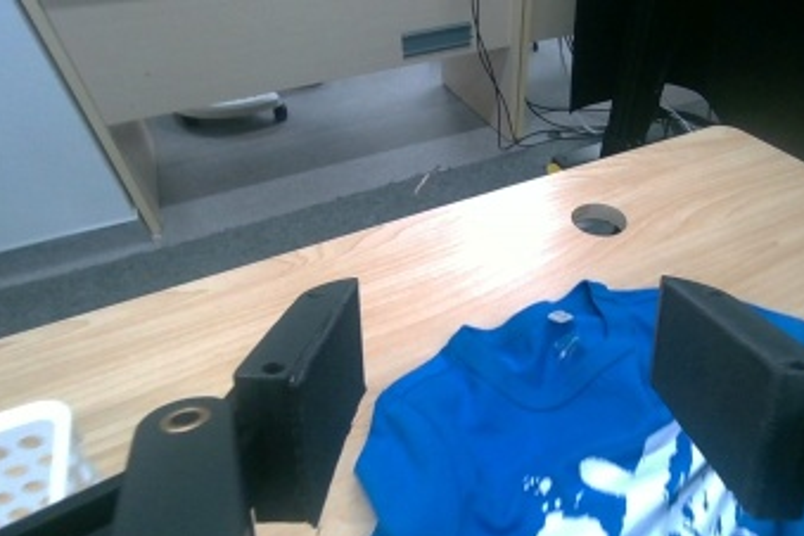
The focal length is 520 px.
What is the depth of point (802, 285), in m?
0.394
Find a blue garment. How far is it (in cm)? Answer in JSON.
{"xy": [534, 468], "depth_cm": 28.2}
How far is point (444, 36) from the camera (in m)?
1.384
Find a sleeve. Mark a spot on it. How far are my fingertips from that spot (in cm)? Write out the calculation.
Where the fingertips would meet: at (502, 314), depth ≈ 11.2 cm
Sleeve: at (404, 468), depth ≈ 27.0 cm
Ahead = object depth - fingertip depth = 27.0 - 11.2 = 15.8 cm
Right of the fingertips ≈ -3.6 cm
Down from the fingertips ≈ 9.1 cm
Total distance = √(ahead² + right² + down²) = √(15.8² + (-3.6)² + 9.1²) = 18.6 cm
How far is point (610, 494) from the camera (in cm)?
25.8
